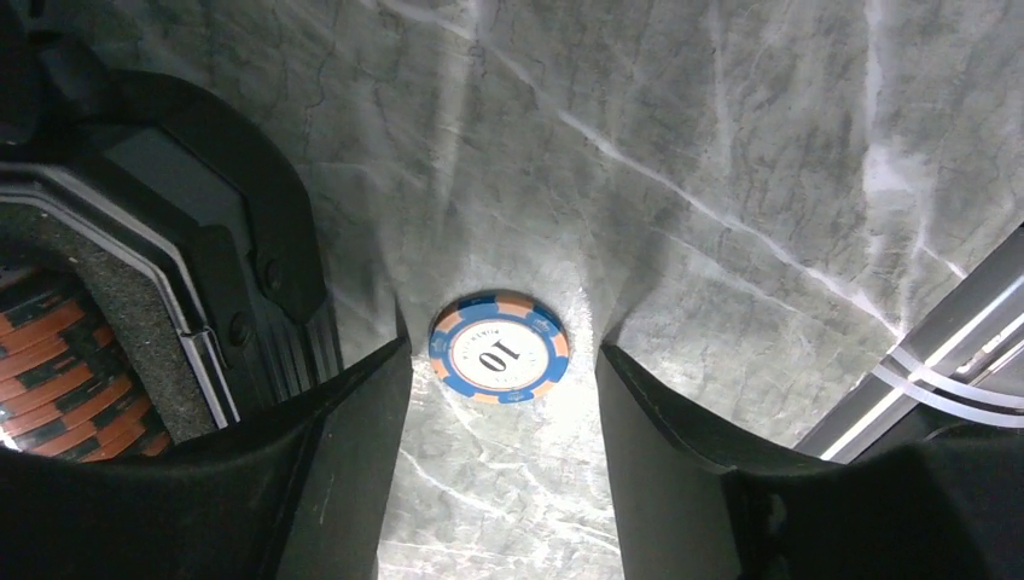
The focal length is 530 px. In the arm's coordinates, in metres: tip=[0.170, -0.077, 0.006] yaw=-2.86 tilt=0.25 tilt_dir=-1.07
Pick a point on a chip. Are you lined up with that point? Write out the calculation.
Chip: at (499, 343)
Where the gripper would land: (501, 351)
Error right in the image ≈ 0.000 m
Error up in the image ≈ 0.003 m
Image right, in the arm's axes = (cos(yaw), sin(yaw)) = (cos(-2.86), sin(-2.86)) = (-0.961, -0.278)
Image up, in the arm's axes = (-sin(yaw), cos(yaw)) = (0.278, -0.961)
Move = error right × image right + error up × image up = 0.000 × (-0.961, -0.278) + 0.003 × (0.278, -0.961) = (0.001, -0.003) m
New position = tip + move = (0.170, -0.077) + (0.001, -0.003) = (0.171, -0.080) m
Distance to move = √(0.001² + (-0.003)²) = 0.003 m
Lined up (within 0.02 m)? 0.003 < 0.02, so yes
